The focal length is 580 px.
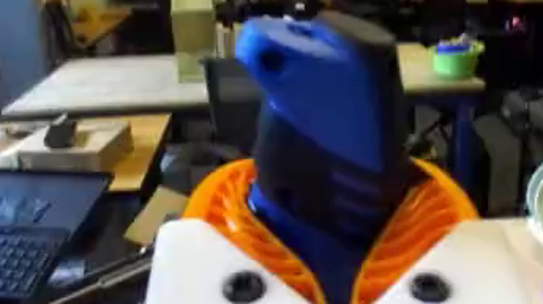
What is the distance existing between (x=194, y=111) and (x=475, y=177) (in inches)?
45.87

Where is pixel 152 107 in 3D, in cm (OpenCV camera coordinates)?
(-39.0, -14.9, 196.1)

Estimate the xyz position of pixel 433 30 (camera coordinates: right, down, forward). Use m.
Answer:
(1.199, -0.902, 4.153)

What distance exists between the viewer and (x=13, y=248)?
2.896 feet

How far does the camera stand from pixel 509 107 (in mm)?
3289

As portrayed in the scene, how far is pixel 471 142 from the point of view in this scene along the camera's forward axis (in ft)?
7.03

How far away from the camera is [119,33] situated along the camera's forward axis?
4.26m

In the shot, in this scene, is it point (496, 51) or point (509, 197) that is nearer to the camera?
point (509, 197)

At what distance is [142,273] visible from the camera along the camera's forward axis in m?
0.30

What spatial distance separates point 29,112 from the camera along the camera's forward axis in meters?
1.95

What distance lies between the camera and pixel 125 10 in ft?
14.72

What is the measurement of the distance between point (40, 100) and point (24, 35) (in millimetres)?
806

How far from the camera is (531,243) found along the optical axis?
0.86m

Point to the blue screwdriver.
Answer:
(327,128)

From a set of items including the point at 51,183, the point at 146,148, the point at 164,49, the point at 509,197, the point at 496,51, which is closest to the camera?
the point at 51,183

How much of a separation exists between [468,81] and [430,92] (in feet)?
0.53

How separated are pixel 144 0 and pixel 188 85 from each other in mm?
2845

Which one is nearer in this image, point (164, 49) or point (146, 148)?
point (146, 148)
